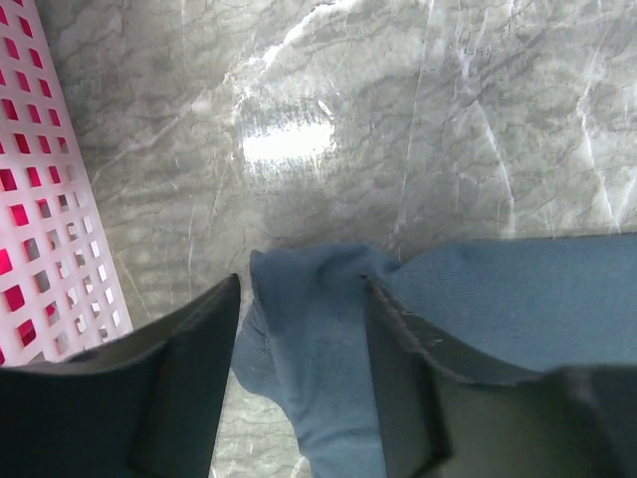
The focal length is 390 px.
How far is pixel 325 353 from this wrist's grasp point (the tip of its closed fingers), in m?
0.034

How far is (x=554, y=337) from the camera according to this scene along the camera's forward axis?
16.5cm

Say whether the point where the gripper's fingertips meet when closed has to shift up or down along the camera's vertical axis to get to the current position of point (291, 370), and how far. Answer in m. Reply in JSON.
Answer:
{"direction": "down", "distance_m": 0.038}

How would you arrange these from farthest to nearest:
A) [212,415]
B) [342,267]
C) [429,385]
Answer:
[342,267] → [212,415] → [429,385]

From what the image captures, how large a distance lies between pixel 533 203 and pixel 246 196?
0.119 meters

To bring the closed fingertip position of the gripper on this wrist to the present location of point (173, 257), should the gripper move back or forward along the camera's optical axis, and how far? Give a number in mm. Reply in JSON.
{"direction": "forward", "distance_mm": 31}

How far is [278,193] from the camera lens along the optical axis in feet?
0.548

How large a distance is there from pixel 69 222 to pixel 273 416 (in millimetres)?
131

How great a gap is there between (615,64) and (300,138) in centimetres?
11.9

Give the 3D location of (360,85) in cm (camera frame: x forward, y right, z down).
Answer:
(15.2, 1.7, -6.1)

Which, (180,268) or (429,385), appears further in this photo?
(180,268)

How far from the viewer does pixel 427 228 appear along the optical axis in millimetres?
164

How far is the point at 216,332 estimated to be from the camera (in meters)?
0.116

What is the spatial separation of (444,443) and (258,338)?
4.69 inches

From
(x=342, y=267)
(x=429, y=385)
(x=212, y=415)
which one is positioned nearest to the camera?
(x=429, y=385)

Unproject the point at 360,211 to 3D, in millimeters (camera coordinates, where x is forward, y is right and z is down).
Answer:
(165, 18, -13)

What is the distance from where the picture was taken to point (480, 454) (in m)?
0.053

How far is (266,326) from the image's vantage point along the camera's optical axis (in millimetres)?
162

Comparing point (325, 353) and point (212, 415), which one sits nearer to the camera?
point (212, 415)

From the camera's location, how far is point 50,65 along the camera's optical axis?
0.159 metres

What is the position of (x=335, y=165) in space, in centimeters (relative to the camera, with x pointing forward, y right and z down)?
(16.1, 0.8, -3.1)

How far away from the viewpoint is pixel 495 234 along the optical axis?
16.1cm

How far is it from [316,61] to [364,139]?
0.036 meters

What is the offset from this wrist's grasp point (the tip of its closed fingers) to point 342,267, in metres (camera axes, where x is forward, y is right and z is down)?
(0.006, 0.016, -0.007)

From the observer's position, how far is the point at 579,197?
0.154 m

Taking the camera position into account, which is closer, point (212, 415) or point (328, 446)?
point (212, 415)
